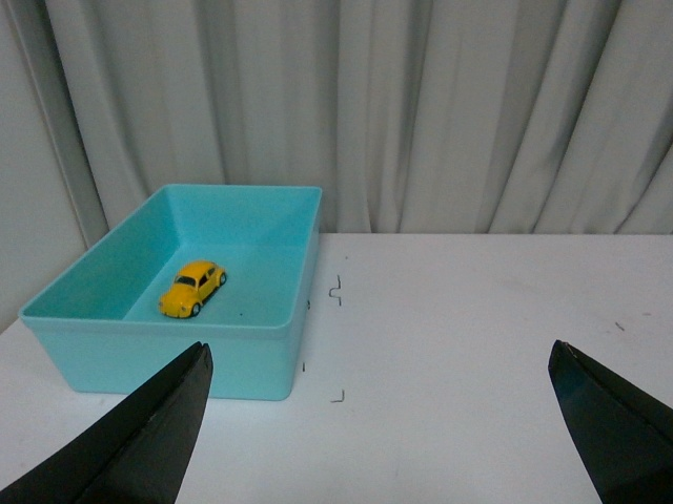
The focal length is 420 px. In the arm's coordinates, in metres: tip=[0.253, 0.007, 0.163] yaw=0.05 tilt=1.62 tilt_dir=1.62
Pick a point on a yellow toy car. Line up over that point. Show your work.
Yellow toy car: at (200, 278)
Spot straight below the gripper: below the image
Error right in the image ≈ -0.167 m
Error up in the image ≈ 0.362 m
Image right, in the arm's axes = (cos(yaw), sin(yaw)) = (cos(0.05), sin(0.05)) = (0.999, 0.050)
Image up, in the arm's axes = (-sin(yaw), cos(yaw)) = (-0.050, 0.999)
Move = error right × image right + error up × image up = -0.167 × (0.999, 0.050) + 0.362 × (-0.050, 0.999) = (-0.185, 0.353) m
New position = tip + move = (0.253, 0.007) + (-0.185, 0.353) = (0.068, 0.360) m
Distance to move = √((-0.185)² + 0.353²) = 0.399 m
Lined up already (within 0.02 m)? 0.399 ≥ 0.02, so no
